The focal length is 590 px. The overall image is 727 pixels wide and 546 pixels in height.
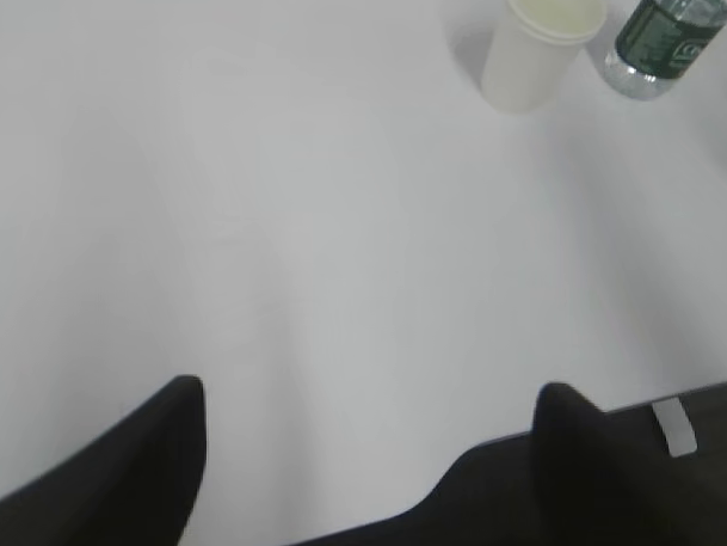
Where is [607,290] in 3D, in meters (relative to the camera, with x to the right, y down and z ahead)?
(0.159, 0.012, 0.386)

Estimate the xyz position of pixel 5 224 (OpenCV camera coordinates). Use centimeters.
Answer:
(-21.3, -2.9, 35.2)

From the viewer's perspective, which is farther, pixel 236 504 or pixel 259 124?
pixel 259 124

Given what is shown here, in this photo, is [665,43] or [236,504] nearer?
[236,504]

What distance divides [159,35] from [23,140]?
128 millimetres

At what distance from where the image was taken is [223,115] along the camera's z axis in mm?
412

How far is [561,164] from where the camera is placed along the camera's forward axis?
0.431 m

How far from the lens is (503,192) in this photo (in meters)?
0.413

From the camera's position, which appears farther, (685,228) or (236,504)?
(685,228)

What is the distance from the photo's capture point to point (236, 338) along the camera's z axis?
1.110 feet

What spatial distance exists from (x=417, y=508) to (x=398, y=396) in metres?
0.058

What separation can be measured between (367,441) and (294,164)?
190mm

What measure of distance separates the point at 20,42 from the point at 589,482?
1.547 ft

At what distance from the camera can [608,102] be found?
0.468m

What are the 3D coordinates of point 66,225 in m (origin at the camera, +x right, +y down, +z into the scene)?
(-0.179, -0.029, 0.357)

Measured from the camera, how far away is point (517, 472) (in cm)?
32.0

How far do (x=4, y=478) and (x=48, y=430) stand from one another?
2.7 cm

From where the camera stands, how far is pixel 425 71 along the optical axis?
18.03 inches

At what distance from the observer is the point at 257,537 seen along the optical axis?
0.962 feet

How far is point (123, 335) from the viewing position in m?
0.331

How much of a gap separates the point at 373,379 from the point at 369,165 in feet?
0.504
